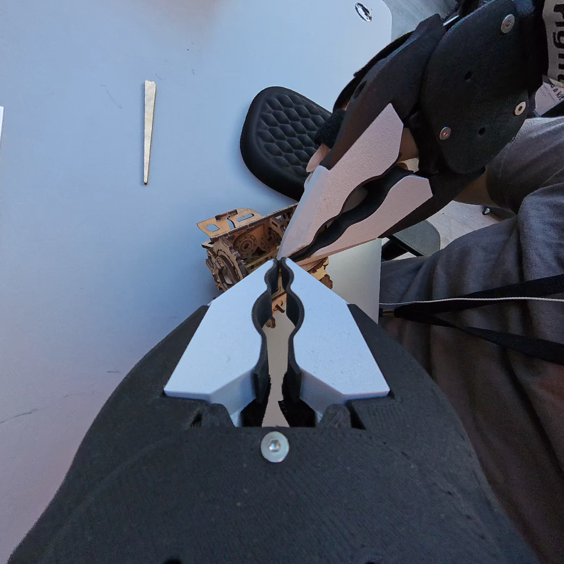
the grey table near (76, 244) z-depth (m): 0.17
the wooden model near (235, 244) z-depth (m): 0.16
point (160, 211) z-depth (m): 0.20
